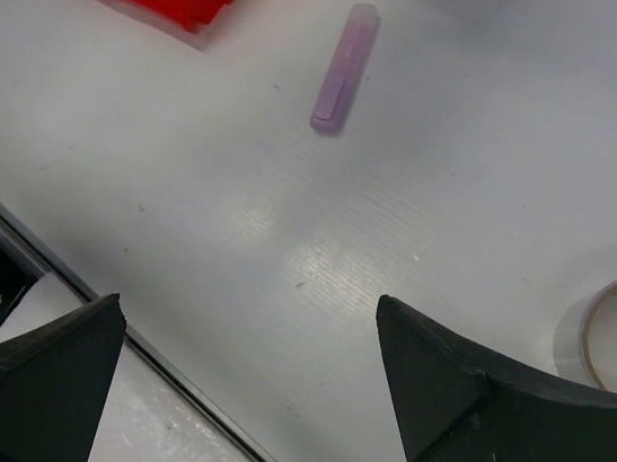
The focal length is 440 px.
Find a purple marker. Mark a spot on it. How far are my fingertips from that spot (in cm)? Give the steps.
Where the fingertips would meet: pixel (248, 307), depth ≈ 14.9 cm
Purple marker: pixel (350, 59), depth ≈ 35.8 cm
Forward = object depth − fingertip depth = 35.8 − 14.9 = 20.9 cm
Right of the fingertips ≈ 7.4 cm
Down from the fingertips ≈ -17.5 cm
Distance = √(forward² + right² + down²) = √(20.9² + 7.4² + (-17.5)²) = 28.2 cm
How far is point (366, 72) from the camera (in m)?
0.361
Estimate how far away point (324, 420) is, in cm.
29.7
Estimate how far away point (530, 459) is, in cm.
6.2
